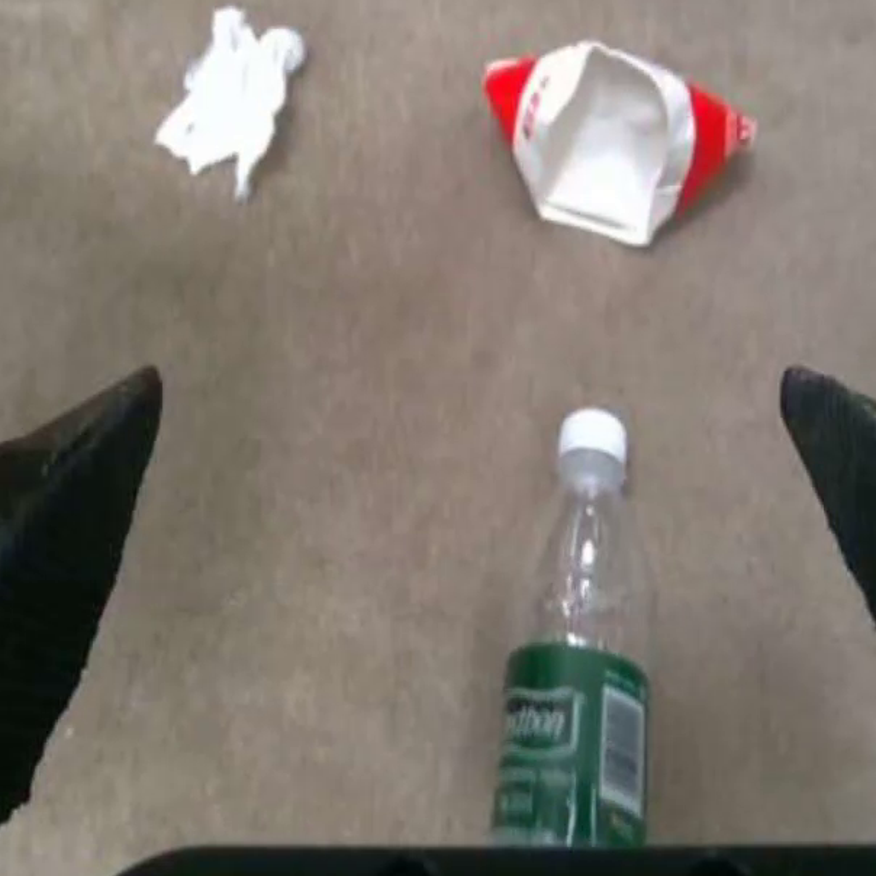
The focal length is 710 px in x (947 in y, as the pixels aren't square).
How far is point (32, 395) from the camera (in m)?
0.338
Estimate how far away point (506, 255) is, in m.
0.350
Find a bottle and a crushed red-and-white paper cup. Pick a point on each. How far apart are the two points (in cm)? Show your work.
Bottle: at (588, 624), depth ≈ 27.7 cm
Crushed red-and-white paper cup: at (617, 138), depth ≈ 34.9 cm
Gap across the image ≈ 16.5 cm
Depth gap = 34.9 − 27.7 = 7.2 cm
Straight-line distance = √(gap across the image² + depth gap²) = √(16.5² + 7.2²) = 18.0 cm
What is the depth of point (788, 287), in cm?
33.5
